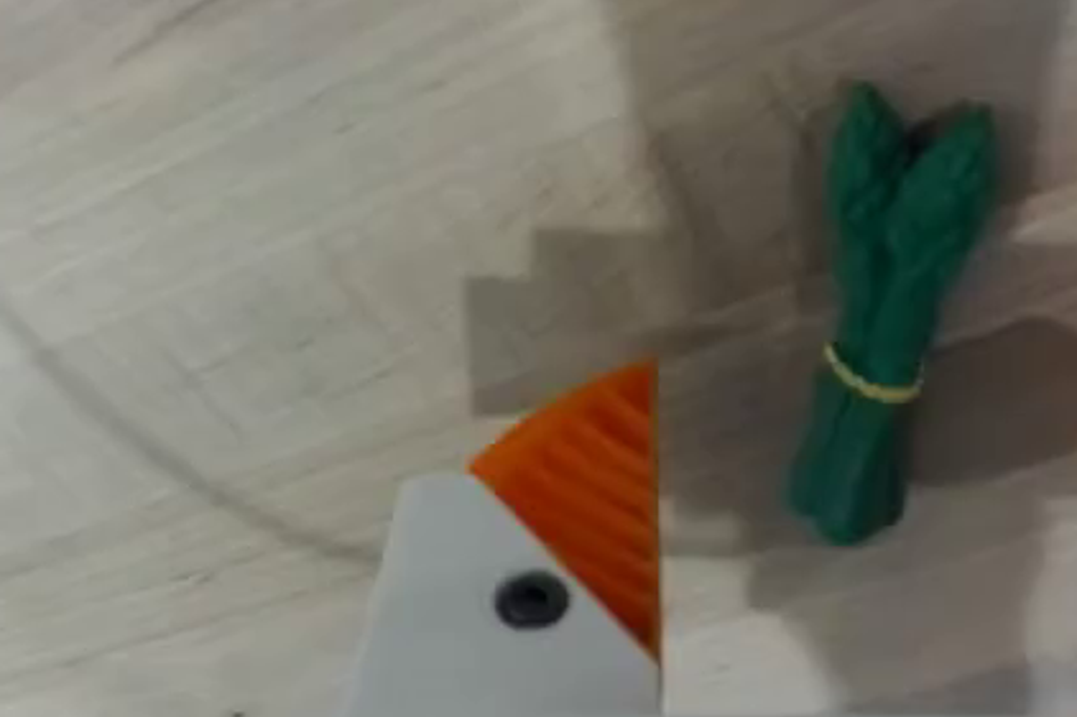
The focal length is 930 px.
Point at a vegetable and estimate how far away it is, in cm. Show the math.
Location: (886, 312)
Opposite edges: (858, 542), (919, 118)
Span in pixels = sqrt((919 - 858)^2 + (542 - 118)^2) = 428 px
Physical span ≈ 9.1 cm
Depth = focal length * physical span / span in pixels = 930 * 9.1 / 428 = 19.8 cm
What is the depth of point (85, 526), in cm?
22.7
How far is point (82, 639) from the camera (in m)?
0.24
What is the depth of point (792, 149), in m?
0.19
